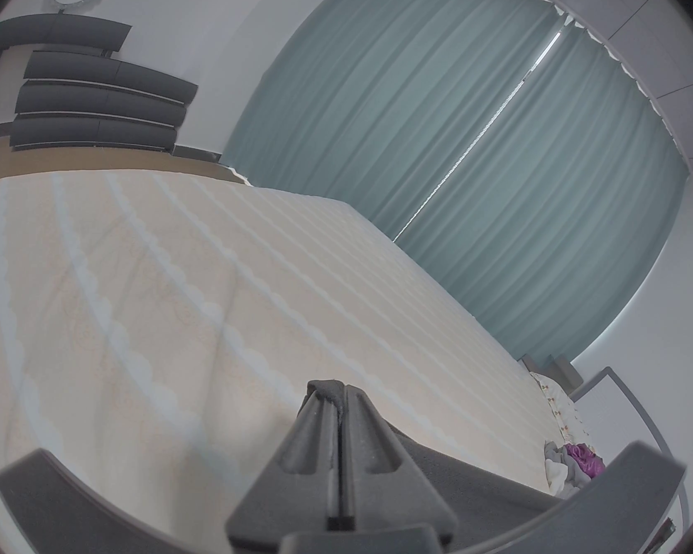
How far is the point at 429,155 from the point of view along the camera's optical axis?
1.17 meters

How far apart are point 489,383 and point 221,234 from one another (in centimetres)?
66.4

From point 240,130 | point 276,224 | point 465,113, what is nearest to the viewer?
point 276,224

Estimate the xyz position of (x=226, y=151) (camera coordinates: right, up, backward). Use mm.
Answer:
(-1070, 1130, -1609)

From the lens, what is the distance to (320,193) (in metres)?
1.46

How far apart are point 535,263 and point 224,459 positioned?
1.63 meters

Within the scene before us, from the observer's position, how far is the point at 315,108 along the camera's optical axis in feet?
4.26

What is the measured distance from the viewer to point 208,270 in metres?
0.20

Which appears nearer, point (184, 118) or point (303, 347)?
point (303, 347)

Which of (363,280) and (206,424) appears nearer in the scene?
(206,424)

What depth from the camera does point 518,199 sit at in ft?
3.43

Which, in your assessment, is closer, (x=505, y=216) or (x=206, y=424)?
(x=206, y=424)

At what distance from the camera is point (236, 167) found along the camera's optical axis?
164.7cm

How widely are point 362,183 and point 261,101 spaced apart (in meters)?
1.13

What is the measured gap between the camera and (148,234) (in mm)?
176

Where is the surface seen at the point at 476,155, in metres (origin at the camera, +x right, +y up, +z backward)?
(0.772, 0.724, -1.069)

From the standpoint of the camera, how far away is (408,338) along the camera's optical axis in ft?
1.22

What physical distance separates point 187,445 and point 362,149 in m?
1.53

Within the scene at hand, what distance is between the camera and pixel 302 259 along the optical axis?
0.35 meters

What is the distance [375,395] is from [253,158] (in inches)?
75.57

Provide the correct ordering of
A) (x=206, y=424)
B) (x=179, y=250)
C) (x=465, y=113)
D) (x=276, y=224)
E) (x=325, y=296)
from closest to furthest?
(x=206, y=424)
(x=179, y=250)
(x=325, y=296)
(x=276, y=224)
(x=465, y=113)

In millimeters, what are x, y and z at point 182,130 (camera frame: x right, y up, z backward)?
(-1241, 1131, -1195)

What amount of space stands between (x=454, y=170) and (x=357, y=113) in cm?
72.8
